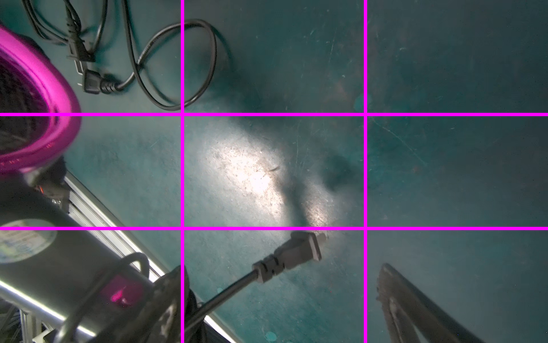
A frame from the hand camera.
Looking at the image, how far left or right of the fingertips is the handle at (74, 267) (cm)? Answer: left by 9.6 cm
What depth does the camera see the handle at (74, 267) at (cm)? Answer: 9.0 cm
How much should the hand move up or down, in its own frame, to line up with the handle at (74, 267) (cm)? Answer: up by 0.9 cm
